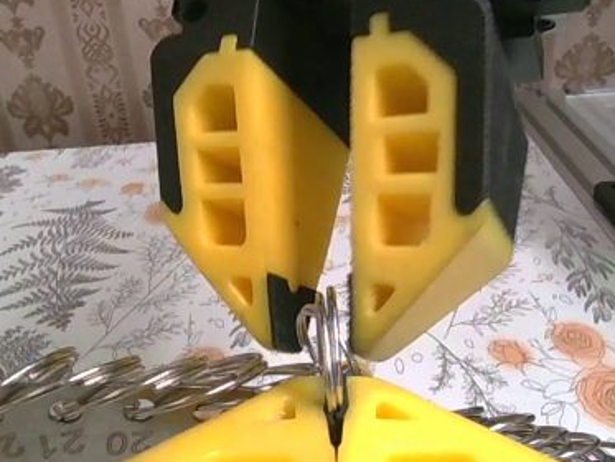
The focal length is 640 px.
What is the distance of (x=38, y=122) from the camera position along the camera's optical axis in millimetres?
668

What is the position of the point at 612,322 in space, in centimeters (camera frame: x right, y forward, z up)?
(16.9, 35.7, -5.1)

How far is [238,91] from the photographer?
0.422 feet

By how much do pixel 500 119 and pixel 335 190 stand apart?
57 mm

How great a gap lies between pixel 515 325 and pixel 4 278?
1.083 feet

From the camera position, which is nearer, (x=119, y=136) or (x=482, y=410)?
(x=482, y=410)

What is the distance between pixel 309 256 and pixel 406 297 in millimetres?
36

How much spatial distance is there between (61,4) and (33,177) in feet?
0.56

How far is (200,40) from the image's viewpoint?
0.438ft

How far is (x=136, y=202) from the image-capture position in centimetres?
51.6

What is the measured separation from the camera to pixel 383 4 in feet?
0.37

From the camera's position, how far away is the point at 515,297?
1.249ft

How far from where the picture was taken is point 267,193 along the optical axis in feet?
0.43

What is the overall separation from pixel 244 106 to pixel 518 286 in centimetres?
30.2

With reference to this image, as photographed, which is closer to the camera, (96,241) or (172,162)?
(172,162)

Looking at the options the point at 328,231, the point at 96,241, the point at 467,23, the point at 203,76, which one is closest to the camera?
the point at 467,23

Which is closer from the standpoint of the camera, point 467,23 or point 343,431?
point 343,431

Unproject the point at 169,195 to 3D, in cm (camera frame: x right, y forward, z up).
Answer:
(-3.0, 13.8, 0.8)

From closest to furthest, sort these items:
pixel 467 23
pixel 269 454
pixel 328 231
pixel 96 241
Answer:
pixel 269 454 → pixel 467 23 → pixel 328 231 → pixel 96 241

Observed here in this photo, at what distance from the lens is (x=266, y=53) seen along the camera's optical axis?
132 millimetres

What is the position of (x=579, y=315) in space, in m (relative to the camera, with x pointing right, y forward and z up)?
(0.153, 0.362, -0.048)

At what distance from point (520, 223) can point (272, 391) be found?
0.39 m

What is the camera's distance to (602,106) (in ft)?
1.99
